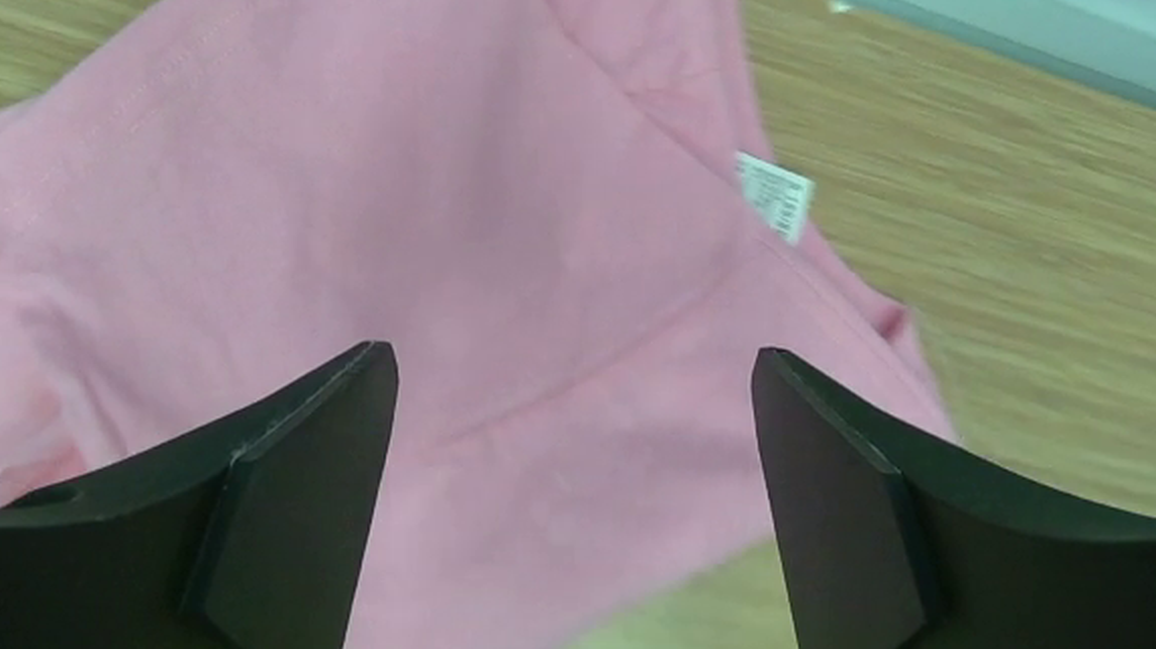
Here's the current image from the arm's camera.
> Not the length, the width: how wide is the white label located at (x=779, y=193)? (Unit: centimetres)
1.8 cm.
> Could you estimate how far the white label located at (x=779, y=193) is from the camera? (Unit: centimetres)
27.3 cm.
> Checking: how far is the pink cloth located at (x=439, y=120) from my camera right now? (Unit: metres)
0.253 m.
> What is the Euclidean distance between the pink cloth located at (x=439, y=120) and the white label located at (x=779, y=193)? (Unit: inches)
4.6 in.
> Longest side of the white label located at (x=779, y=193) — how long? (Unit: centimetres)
2.5 cm.
